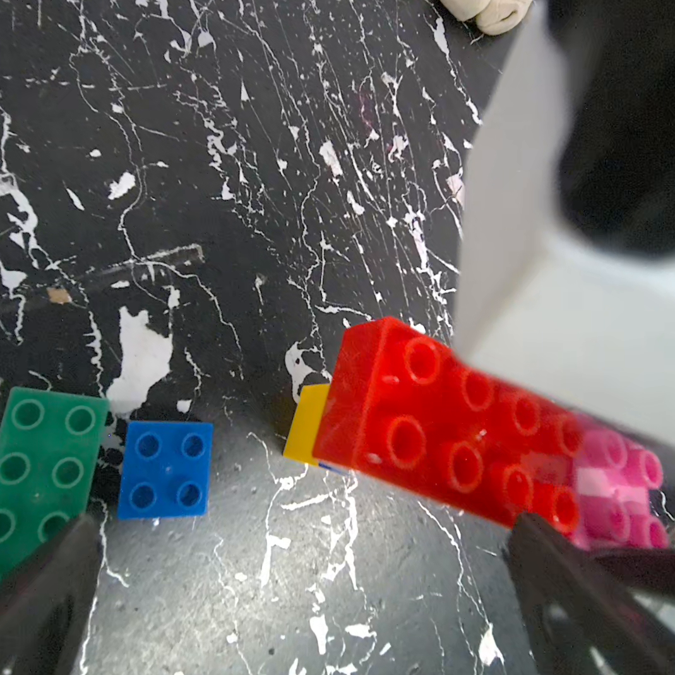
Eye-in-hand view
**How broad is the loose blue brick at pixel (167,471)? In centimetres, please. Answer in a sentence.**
From the image, the width of the loose blue brick at pixel (167,471) is estimated at 3.1 centimetres.

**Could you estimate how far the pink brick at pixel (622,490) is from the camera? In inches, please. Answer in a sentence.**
Relative to the camera, the pink brick at pixel (622,490) sits at a depth of 4.2 inches.

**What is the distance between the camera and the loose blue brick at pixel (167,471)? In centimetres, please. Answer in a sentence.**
From the lens, the loose blue brick at pixel (167,471) is about 15.6 centimetres away.

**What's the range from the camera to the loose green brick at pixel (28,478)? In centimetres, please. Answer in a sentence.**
The camera is separated from the loose green brick at pixel (28,478) by 13.9 centimetres.

